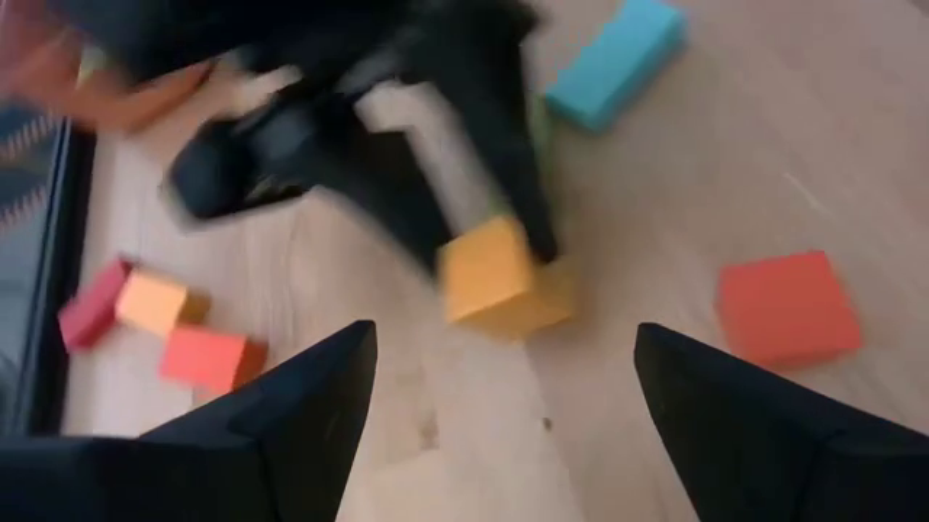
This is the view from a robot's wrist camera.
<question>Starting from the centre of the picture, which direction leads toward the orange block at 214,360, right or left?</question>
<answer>Left.</answer>
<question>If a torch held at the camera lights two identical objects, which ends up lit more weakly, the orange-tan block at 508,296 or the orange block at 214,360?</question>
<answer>The orange block.</answer>
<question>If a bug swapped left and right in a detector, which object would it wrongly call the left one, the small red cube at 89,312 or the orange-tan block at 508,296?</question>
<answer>The orange-tan block.</answer>
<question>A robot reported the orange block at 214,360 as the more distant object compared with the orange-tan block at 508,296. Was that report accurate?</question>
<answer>Yes.</answer>
